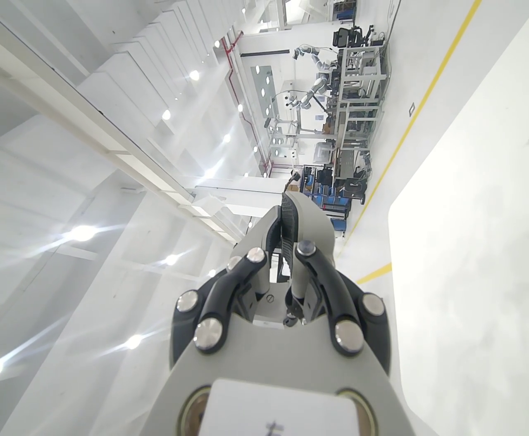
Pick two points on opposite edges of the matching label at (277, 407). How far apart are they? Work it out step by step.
Actual span ≈ 3.7 cm
Opposite edges: (206, 407), (356, 407)
Span in the image = 356 − 206 = 150 px
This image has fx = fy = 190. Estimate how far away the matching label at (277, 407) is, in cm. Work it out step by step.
Depth = focal length × actual span ÷ span in the image = 190 × 3.7 ÷ 150 = 4.7 cm
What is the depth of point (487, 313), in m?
0.29
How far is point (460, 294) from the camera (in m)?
0.34
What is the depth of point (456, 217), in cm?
37.8
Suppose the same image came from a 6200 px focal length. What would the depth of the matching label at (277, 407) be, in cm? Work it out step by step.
Depth = focal length × actual span ÷ span in the image = 6200 × 3.7 ÷ 150 = 152.9 cm
